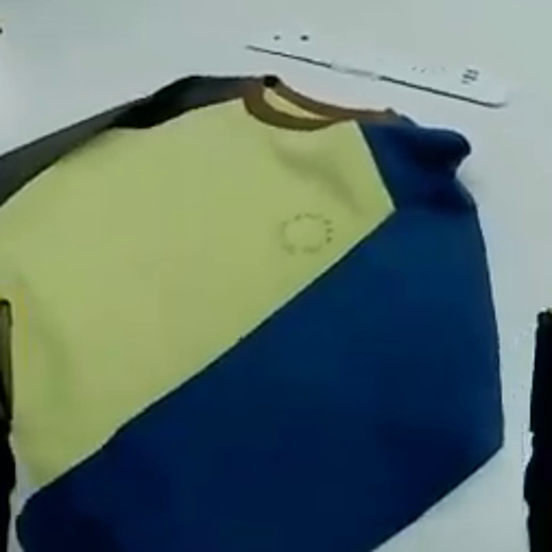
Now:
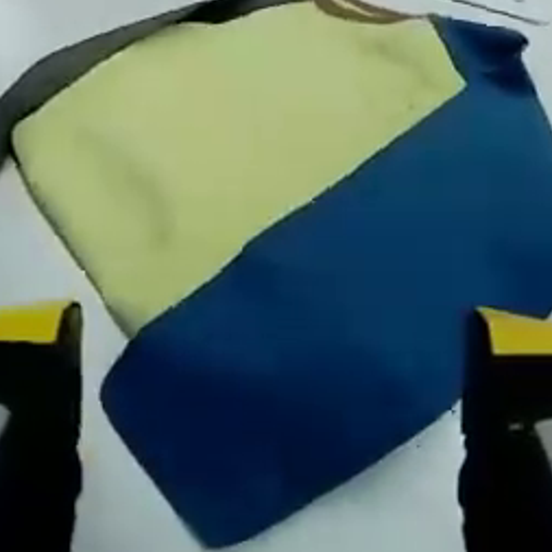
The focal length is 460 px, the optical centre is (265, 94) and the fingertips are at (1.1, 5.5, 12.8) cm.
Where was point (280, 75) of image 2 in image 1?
[197, 200]
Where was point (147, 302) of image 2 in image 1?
[46, 461]
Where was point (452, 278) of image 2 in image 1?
[361, 456]
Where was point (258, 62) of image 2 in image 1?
[177, 181]
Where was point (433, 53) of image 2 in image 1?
[360, 168]
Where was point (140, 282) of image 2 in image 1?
[41, 439]
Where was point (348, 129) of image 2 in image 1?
[257, 271]
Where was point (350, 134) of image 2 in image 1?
[259, 277]
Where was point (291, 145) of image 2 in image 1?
[196, 291]
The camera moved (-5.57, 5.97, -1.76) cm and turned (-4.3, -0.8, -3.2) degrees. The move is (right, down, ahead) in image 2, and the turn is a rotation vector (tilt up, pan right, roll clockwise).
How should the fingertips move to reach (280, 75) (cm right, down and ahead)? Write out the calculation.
In image 1: (197, 200)
Lens distortion: small
Corrected for the turn = (197, 200) rotated by (4.3, 0.8, 3.2) degrees = (200, 160)
Shift in y = 160 - 75 = 85 px
Pixels from centre = 160 - 94 = 66 px
Depth = (focal length · move down - pixels from centre · move ahead) / shift = (460 · 5.97 - 66 · (-1.76)) / 85 = (2746.2 - (-116.16)) / 85 = 2862.36 / 85 = 33.7 cm
Right of the camera = (x - centre x) · depth / focal length = (280 - 265) · 33.7 / 460 = 1.1 cm
Down from the camera = (y - centre y) · depth / focal length = (75 - 94) · 33.7 / 460 = -1.4 cm
Offset = (right, down, depth) - fingertips = (1.1, -1.4, 33.7) - (1.1, 5.5, 12.8) = (0.0, -6.9, 20.9) cm
Between the fingers? no
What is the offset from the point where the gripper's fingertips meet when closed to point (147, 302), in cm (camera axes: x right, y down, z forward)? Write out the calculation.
In image 1: (46, 461)
Lens distortion: too large to triangulate
Depth by eye ≈ 18.1 cm
Right of the camera ≈ -5.2 cm
Down from the camera ≈ 9.0 cm
Offset = (right, down, depth) - fingertips = (-5.2, 9.0, 18.1) - (1.1, 5.5, 12.8) = (-6.3, 3.5, 5.3) cm
Between the fingers? no
